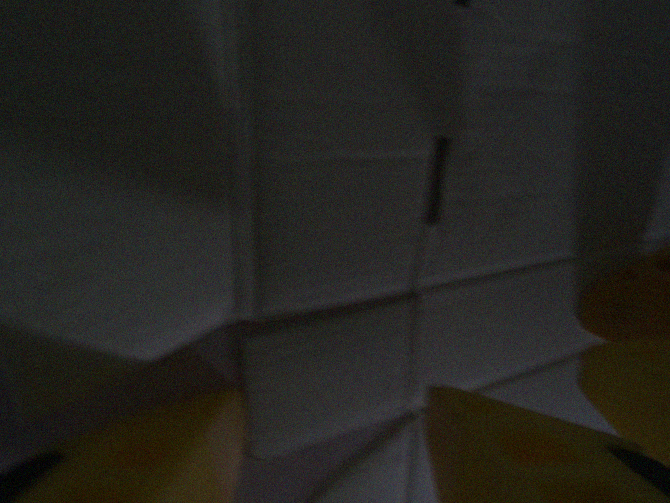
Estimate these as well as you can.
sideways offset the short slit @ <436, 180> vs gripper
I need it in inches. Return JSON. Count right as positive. {"right_in": 1.0}
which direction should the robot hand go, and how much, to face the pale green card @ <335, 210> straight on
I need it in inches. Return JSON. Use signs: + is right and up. {"right_in": 0.0, "up_in": 1.7}
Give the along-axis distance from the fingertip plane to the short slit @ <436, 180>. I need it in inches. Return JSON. {"answer_in": 1.0}
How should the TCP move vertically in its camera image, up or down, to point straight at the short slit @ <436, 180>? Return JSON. {"answer": "up"}
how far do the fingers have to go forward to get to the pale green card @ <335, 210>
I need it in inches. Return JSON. {"answer_in": 0.5}
